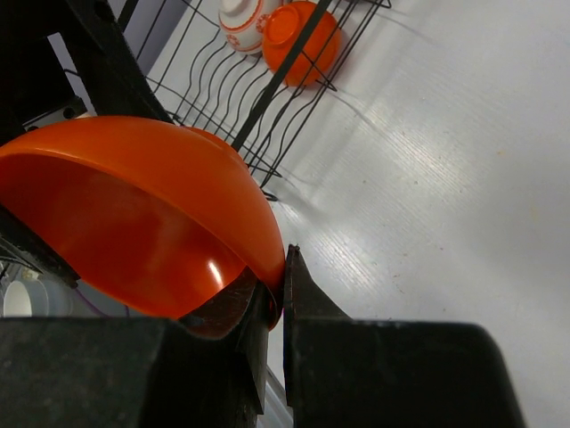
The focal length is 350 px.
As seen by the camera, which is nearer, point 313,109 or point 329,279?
point 329,279

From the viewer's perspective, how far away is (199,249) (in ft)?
0.59

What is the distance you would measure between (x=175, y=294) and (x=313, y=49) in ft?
1.22

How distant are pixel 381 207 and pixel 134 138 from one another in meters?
0.37

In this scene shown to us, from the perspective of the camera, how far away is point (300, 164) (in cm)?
50.1

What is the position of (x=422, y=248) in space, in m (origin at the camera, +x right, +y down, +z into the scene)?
(0.152, 0.042, 0.407)

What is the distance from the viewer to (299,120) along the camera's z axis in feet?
1.67

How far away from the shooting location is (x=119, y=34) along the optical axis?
6.01 inches

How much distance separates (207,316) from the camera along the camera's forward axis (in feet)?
0.25

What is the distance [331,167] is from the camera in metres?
0.48

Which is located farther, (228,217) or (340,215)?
(340,215)

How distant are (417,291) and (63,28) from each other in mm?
393

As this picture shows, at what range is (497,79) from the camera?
1.260 ft

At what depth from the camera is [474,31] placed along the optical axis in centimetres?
40.1

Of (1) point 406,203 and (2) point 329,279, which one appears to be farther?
(2) point 329,279

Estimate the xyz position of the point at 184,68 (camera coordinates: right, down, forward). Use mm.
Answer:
(-199, -267, 645)

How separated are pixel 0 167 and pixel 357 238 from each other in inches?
15.07
